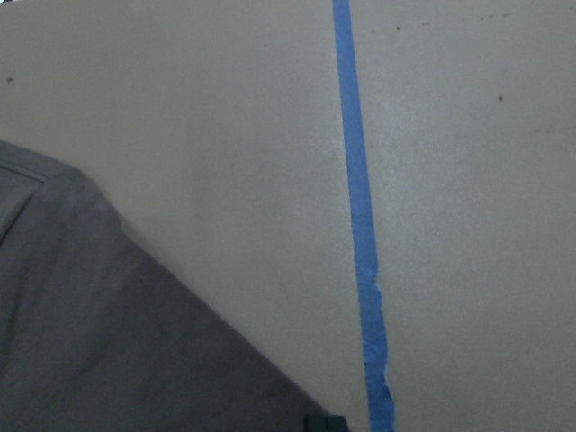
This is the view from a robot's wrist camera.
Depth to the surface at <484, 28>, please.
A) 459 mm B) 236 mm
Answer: B)
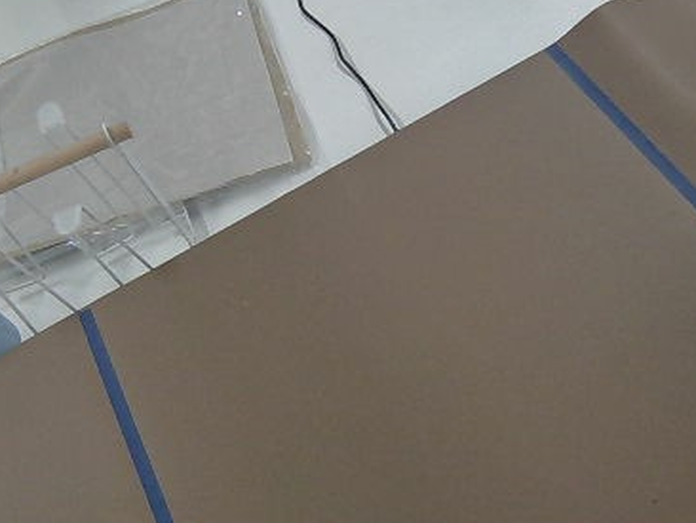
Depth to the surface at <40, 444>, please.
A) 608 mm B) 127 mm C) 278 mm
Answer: A)
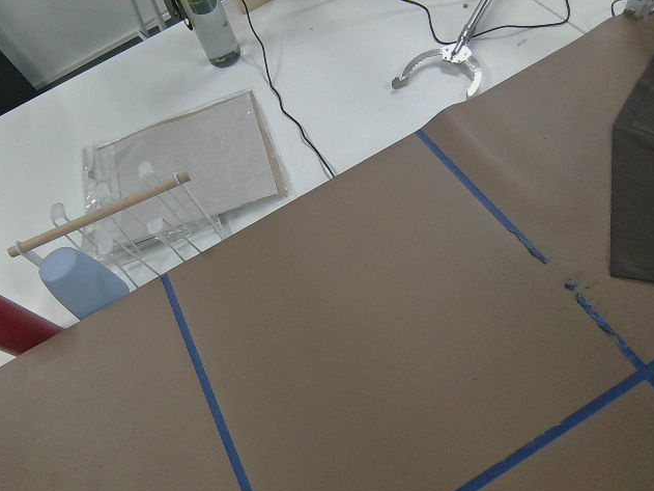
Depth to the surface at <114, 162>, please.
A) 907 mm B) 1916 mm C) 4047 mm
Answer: A)
